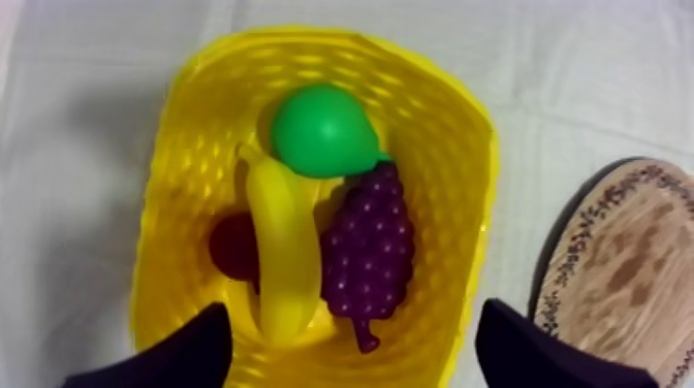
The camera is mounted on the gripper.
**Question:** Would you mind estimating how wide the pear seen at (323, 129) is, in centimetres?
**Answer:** That'd be about 6.9 centimetres.

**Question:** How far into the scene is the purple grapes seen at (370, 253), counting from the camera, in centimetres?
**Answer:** It's 27.1 centimetres away.

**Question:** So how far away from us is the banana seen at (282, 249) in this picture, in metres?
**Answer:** Somewhere near 0.246 metres.

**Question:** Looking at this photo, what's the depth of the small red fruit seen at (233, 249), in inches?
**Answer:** It's roughly 10.8 inches from the lens.

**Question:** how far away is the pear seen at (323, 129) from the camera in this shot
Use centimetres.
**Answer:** It's roughly 25.9 centimetres from the lens.

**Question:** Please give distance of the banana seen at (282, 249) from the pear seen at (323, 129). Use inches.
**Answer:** Approximately 3.2 inches.

